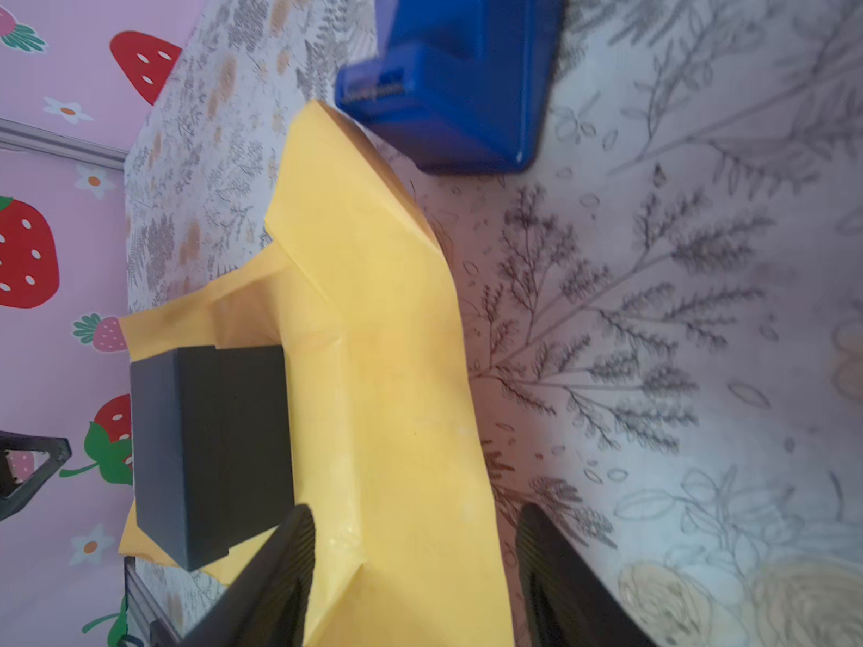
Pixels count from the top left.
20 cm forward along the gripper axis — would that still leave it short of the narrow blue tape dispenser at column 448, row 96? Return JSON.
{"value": false}
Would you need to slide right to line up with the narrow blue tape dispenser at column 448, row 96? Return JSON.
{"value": true}
